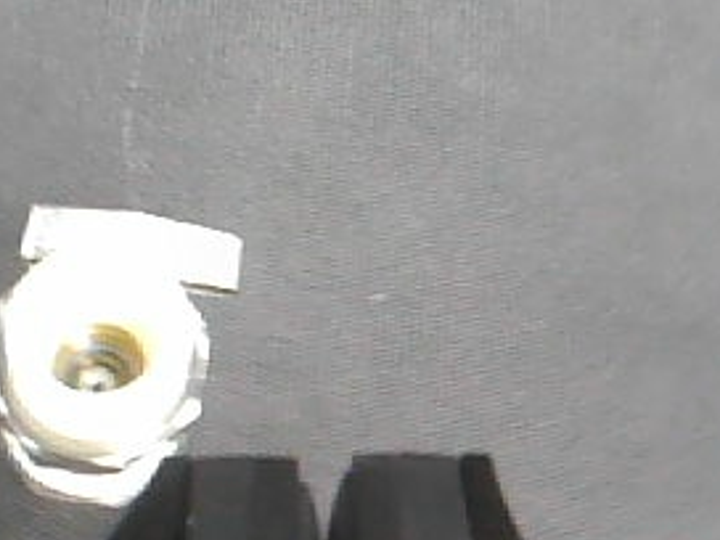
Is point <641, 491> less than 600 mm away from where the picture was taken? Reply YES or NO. YES
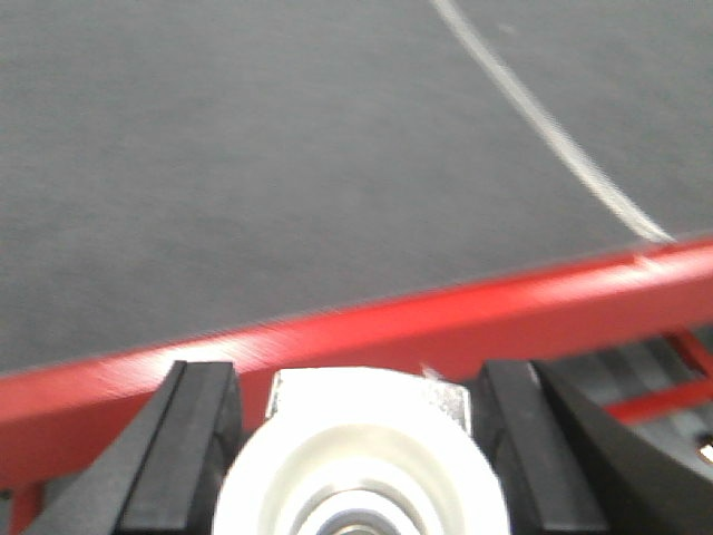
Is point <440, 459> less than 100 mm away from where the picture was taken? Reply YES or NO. YES
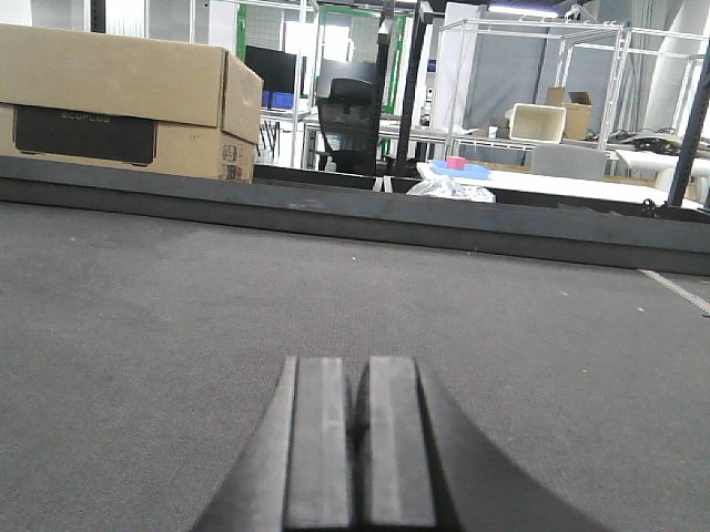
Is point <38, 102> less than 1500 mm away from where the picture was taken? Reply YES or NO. YES
